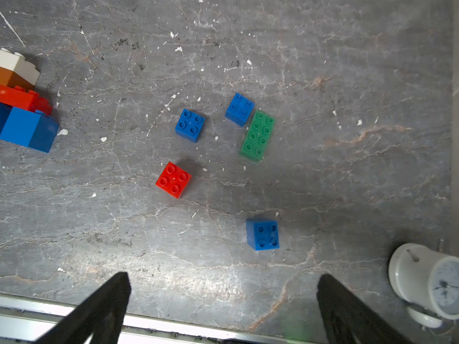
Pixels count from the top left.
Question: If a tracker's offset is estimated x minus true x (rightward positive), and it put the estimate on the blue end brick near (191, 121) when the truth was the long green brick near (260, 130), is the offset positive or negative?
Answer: negative

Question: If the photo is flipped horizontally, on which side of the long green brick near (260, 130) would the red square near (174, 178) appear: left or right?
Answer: right

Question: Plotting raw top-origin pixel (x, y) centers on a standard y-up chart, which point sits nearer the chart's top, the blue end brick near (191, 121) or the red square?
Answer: the red square

